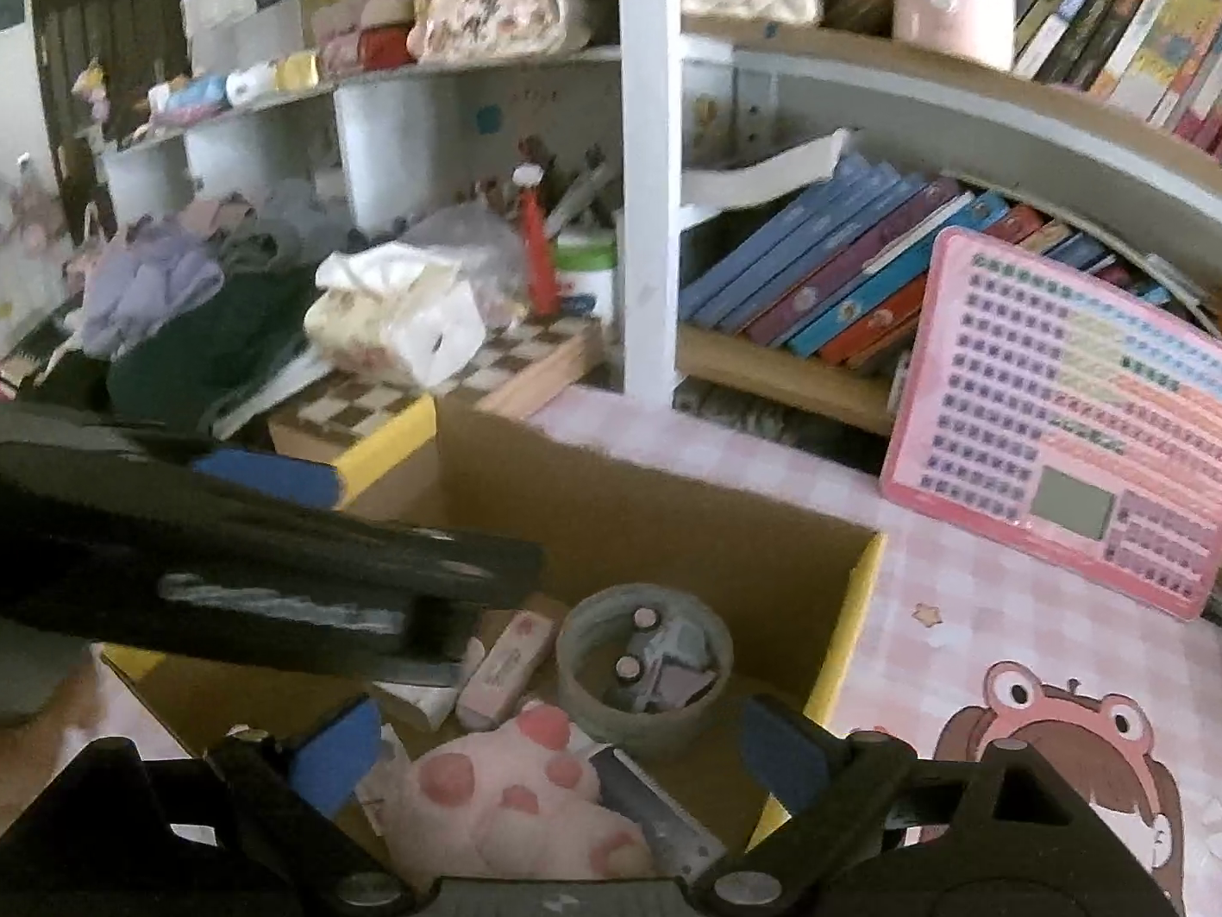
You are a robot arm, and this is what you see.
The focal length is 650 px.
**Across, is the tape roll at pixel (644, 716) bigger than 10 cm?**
no

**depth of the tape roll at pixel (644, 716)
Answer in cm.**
~26.6 cm

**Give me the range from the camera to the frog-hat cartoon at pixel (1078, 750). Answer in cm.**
~27.0 cm

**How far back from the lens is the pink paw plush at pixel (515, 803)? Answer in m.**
~0.210 m

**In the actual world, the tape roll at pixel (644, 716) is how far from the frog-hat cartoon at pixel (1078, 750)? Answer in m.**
~0.272 m

